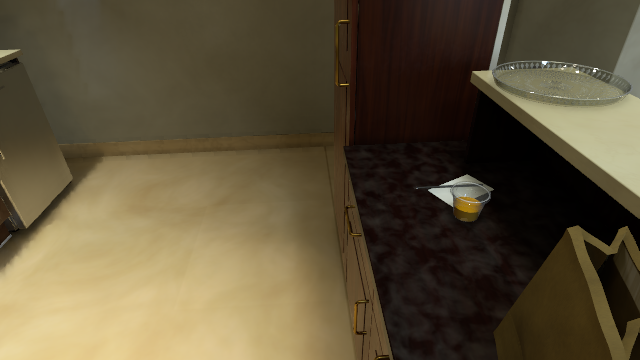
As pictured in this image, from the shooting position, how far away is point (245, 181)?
8.705ft

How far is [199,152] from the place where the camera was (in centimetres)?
303.1

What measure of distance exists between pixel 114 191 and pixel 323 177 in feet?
4.662

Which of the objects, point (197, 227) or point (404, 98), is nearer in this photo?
point (404, 98)

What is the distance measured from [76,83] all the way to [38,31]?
37.3 cm

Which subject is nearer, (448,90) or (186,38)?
(448,90)

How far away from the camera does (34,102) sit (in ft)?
7.555

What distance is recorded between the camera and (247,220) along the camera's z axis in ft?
7.496

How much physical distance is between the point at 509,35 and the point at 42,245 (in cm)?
325.6

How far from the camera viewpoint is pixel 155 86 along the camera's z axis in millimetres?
2747

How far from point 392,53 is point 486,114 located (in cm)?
33.8

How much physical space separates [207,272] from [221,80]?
144.7 centimetres

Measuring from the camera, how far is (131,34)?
255.2cm

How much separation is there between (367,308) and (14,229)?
218.5 cm

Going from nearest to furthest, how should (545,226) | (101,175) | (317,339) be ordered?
(545,226) < (317,339) < (101,175)

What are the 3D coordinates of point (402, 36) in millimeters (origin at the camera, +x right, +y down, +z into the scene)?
(251, -436, 1160)

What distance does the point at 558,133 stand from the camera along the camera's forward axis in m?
0.739

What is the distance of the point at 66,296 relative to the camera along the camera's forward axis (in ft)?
5.977

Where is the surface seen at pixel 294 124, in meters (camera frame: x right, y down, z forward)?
(-0.198, -0.431, 2.967)

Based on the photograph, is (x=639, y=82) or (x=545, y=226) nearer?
(x=545, y=226)

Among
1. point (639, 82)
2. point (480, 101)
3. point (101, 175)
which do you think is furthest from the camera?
point (101, 175)

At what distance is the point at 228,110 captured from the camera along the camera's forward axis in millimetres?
2875

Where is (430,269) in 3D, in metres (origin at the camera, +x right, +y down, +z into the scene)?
(0.243, 0.196, 0.838)
